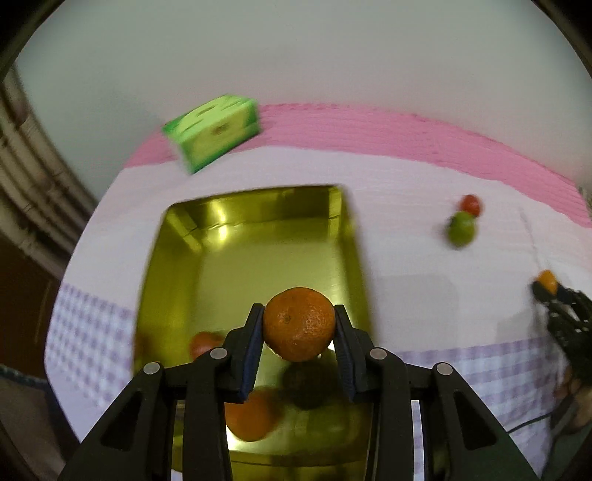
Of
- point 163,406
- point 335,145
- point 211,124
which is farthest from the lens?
point 335,145

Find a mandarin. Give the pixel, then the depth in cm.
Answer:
(299, 324), 9.8 cm

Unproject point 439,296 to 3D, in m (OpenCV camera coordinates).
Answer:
(0.132, 0.044, 0.178)

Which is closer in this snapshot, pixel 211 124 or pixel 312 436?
pixel 312 436

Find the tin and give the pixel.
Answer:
(344, 237)

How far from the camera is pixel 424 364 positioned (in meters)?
0.151

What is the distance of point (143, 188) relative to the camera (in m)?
0.293

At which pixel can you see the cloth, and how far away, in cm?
[407,237], 21.2 cm

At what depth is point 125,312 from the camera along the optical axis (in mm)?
192

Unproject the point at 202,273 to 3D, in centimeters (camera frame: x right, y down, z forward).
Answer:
(-9.2, 2.3, 20.8)

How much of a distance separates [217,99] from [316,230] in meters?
0.276

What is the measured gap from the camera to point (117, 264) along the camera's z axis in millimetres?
225

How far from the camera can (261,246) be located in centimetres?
21.8

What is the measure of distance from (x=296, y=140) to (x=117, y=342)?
0.350 metres

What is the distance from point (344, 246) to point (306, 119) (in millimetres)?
251

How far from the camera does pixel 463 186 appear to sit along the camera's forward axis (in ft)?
0.799

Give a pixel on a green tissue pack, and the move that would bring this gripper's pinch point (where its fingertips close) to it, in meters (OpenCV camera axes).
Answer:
(213, 133), offset (-0.115, -0.195, 0.140)

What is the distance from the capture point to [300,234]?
8.71 inches

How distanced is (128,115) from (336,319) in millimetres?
664

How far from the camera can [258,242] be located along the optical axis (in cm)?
22.0

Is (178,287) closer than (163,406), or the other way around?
(163,406)
